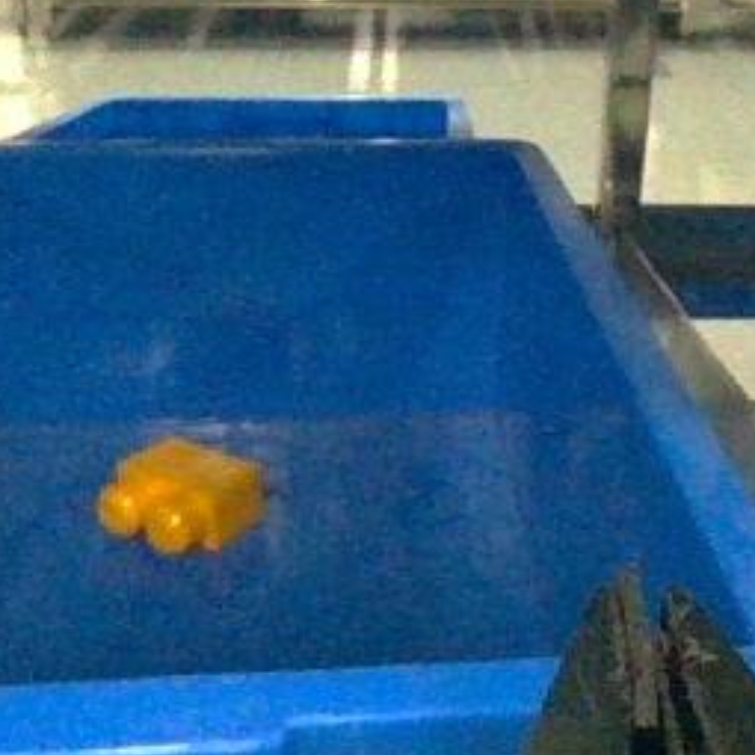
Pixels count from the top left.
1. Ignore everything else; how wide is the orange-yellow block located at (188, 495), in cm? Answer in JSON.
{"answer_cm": 7.3}
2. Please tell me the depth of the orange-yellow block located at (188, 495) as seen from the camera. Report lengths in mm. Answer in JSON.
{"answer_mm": 576}
